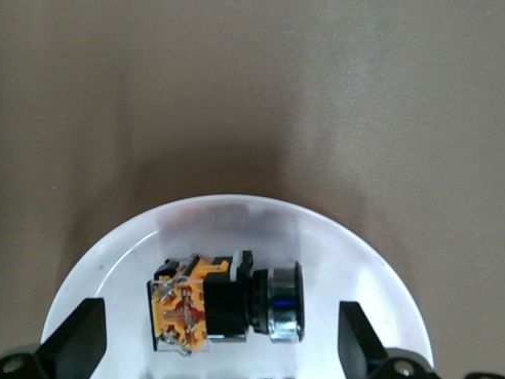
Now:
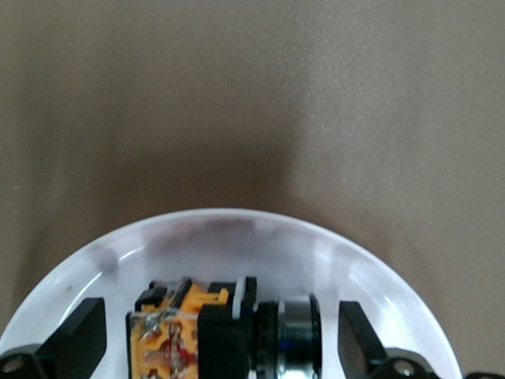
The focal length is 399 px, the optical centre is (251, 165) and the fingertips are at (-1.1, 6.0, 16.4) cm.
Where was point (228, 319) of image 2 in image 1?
[227, 282]
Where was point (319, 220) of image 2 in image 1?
[303, 200]
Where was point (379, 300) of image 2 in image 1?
[355, 267]
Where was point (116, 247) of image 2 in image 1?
[136, 231]
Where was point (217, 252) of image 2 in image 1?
[218, 231]
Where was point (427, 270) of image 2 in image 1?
[395, 239]
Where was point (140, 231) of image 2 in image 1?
[154, 217]
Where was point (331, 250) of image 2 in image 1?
[313, 226]
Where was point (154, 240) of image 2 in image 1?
[166, 224]
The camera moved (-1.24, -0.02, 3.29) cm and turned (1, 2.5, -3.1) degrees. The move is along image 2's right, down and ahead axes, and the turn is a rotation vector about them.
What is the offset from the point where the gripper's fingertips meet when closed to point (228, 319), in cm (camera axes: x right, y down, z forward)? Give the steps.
Same point in image 1: (227, 282)
Lens distortion: small
Corrected for the turn = (227, 282) rotated by (-1, -2.5, 3.1) degrees = (203, 288)
Shift in y = 288 - 319 = -31 px
Pixels from centre = 288 - 165 = 123 px
Depth = (focal length · move down - pixels from centre · move ahead) / shift = (399 · (-0.02) - 123 · 3.29) / (-31) = (-7.98 - 404.67) / (-31) = -412.65 / (-31) = 13.3 cm
Right of the camera = (x - centre x) · depth / focal length = (228 - 251) · 13.3 / 399 = -0.8 cm
Down from the camera = (y - centre y) · depth / focal length = (319 - 165) · 13.3 / 399 = 5.1 cm
From the fingertips = (right, down, depth) - fingertips = (-0.8, 5.1, 13.3) - (-1.1, 6.0, 16.4) = (0.3, -0.9, -3.1) cm
Is that point where the fingertips would close? maybe
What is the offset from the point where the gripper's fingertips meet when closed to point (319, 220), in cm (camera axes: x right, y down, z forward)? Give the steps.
Same point in image 1: (303, 200)
Lens distortion: small
Corrected for the turn = (303, 200) rotated by (-1, -2.5, 3.1) degrees = (283, 209)
Shift in x = 283 - 319 = -36 px
Pixels from centre = 283 - 251 = 32 px
Depth = (focal length · move right - pixels from centre · move ahead) / shift = (399 · (-1.24) - 32 · 3.29) / (-36) = (-494.76 - 105.28) / (-36) = -600.04 / (-36) = 16.7 cm
Right of the camera = (x - centre x) · depth / focal length = (319 - 251) · 16.7 / 399 = 2.8 cm
Down from the camera = (y - centre y) · depth / focal length = (220 - 165) · 16.7 / 399 = 2.3 cm
From the fingertips = (right, down, depth) - fingertips = (2.8, 2.3, 16.7) - (-1.1, 6.0, 16.4) = (3.9, -3.7, 0.3) cm
Is that point where the fingertips would close? no
